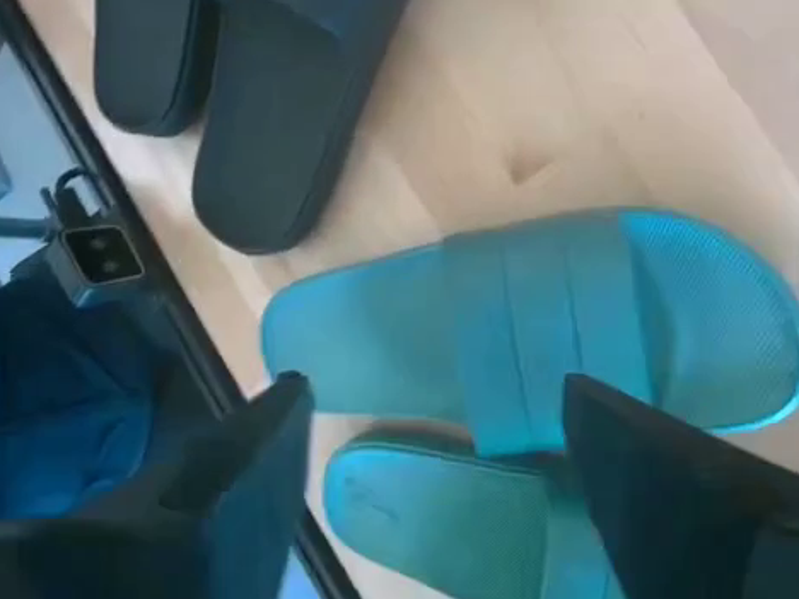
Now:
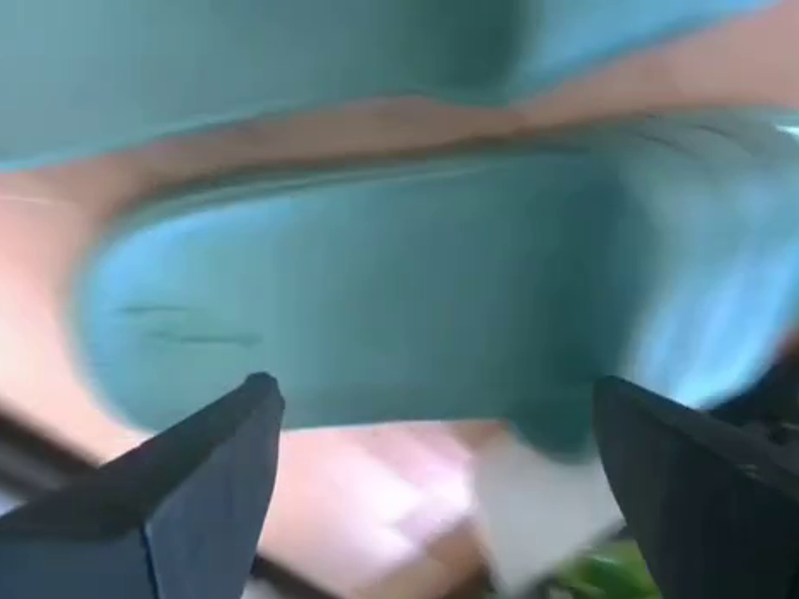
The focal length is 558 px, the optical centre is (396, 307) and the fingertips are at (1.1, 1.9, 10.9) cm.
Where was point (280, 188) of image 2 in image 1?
[424, 453]
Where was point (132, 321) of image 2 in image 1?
[348, 487]
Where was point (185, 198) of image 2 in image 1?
[385, 442]
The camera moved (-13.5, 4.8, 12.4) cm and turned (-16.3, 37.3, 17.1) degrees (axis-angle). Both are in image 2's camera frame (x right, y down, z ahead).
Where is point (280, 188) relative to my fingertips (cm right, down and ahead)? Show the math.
Same point in image 1: (424, 453)
Lens distortion: small
Corrected for the turn = (424, 453) rotated by (16.3, -37.3, -17.1) degrees = (51, 344)
Parallax in x = 51 − 280 = -229 px
Pixels from centre = 51 − 396 = -345 px
Depth = (focal length × move right − pixels from centre × move ahead) ÷ parallax = (558 × (-13.5) − (-345) × 12.4) ÷ (-229) = (-7533 − (-4278)) ÷ (-229) = -3255 ÷ (-229) = 14.2 cm
Right of the camera = (x − centre x) × depth ÷ focal length = (280 − 396) × 14.2 ÷ 558 = -3.0 cm
Down from the camera = (y − centre y) × depth ÷ focal length = (188 − 307) × 14.2 ÷ 558 = -3.0 cm
From the fingertips = (right, down, depth) − fingertips = (-3.0, -3.0, 14.2) − (1.1, 1.9, 10.9) = (-4.1, -4.9, 3.3) cm
Between the fingers? no
